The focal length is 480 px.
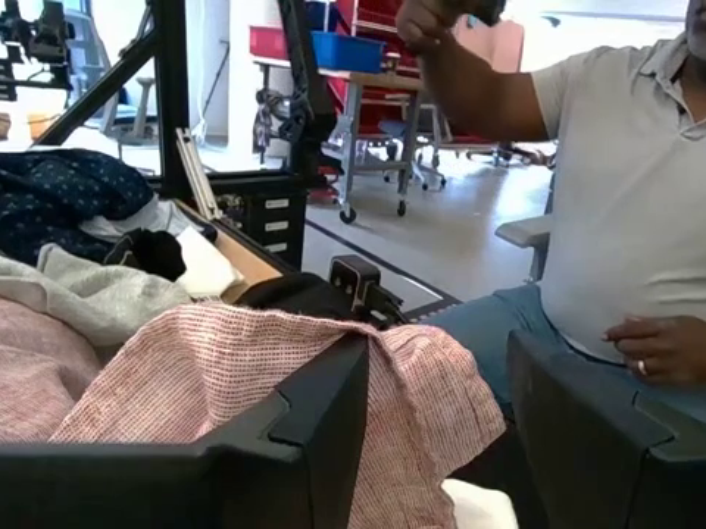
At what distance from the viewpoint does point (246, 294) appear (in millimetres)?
408

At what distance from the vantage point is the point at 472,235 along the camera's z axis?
9.146 feet

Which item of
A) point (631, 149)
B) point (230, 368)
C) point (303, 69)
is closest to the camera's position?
point (230, 368)

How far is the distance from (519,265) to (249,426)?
8.551 feet

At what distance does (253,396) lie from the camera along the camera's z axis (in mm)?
93

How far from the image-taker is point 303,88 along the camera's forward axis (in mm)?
829

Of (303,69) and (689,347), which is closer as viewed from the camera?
(689,347)

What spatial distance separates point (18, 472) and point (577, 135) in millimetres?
643

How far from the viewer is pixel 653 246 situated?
0.511 m

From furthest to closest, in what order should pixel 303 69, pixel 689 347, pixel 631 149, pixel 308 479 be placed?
pixel 303 69
pixel 631 149
pixel 689 347
pixel 308 479

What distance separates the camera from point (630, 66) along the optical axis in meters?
0.537

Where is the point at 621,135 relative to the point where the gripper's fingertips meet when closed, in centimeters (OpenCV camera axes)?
(29.4, -17.1, 42.4)

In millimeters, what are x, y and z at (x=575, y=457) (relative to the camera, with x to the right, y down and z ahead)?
(32, 28, 66)

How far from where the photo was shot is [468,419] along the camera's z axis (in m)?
0.106

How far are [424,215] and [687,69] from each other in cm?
250.9

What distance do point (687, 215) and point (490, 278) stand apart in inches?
73.42

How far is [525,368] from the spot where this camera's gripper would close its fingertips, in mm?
28

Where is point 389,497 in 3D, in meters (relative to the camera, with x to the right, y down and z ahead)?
(0.008, 0.053, 0.108)

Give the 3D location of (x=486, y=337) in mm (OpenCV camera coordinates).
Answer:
(183, 100, 641)

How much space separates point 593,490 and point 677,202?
544 millimetres

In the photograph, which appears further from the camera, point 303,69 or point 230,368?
point 303,69

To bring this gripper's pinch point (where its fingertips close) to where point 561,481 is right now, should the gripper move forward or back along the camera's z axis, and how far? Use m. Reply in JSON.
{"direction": "back", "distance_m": 0.037}

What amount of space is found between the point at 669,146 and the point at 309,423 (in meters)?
0.579

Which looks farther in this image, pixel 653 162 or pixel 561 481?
pixel 653 162

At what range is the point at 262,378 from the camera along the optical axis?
9.2 cm

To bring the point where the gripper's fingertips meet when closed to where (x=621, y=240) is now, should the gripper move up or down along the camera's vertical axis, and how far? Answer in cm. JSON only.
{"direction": "up", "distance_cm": 4.9}

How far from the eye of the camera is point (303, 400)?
71 millimetres
